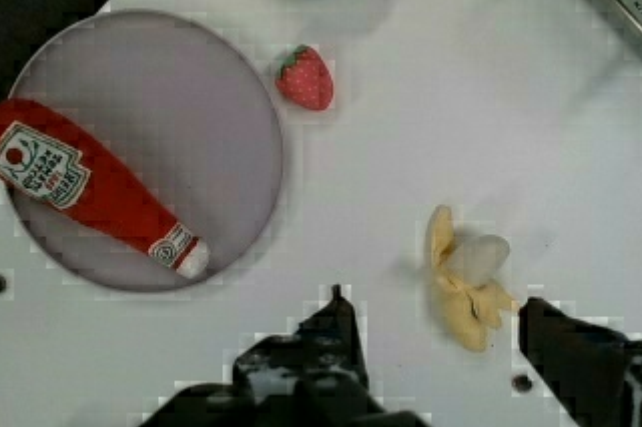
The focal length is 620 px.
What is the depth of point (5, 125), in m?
0.483
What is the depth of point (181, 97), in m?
0.541
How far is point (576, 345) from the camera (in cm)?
14.9
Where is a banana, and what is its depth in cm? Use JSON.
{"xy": [466, 285], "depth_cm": 53.8}
